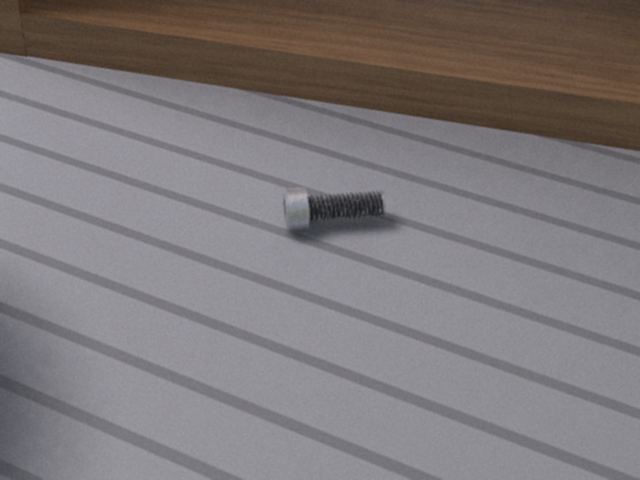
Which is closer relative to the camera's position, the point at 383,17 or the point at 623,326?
the point at 623,326

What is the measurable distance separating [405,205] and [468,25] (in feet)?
0.29

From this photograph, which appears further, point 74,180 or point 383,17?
point 383,17

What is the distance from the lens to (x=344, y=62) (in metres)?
0.39

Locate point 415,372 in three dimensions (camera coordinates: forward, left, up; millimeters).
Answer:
(298, -24, -33)

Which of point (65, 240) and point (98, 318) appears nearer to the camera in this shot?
point (98, 318)

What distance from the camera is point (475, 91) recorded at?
384mm

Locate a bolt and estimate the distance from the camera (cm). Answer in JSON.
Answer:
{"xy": [328, 206], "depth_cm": 34.1}

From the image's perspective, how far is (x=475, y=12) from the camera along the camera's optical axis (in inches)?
16.50

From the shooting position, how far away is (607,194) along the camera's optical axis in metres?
0.36

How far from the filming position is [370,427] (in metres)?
0.28

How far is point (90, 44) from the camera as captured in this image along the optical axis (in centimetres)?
41.6

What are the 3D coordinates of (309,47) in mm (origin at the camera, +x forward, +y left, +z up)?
(398, 4, 65)

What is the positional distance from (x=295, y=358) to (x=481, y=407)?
4.9cm

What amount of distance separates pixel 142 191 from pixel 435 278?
3.76 inches

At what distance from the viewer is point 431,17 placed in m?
0.42

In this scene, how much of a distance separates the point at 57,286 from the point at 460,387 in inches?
4.47

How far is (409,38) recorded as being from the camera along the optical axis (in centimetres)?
40.3
